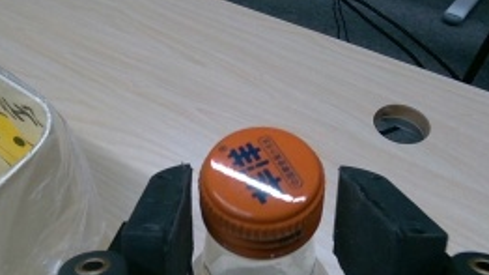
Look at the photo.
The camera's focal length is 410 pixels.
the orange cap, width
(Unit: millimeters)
It measures about 27 millimetres.

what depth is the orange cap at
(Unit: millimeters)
Maybe 93 millimetres.

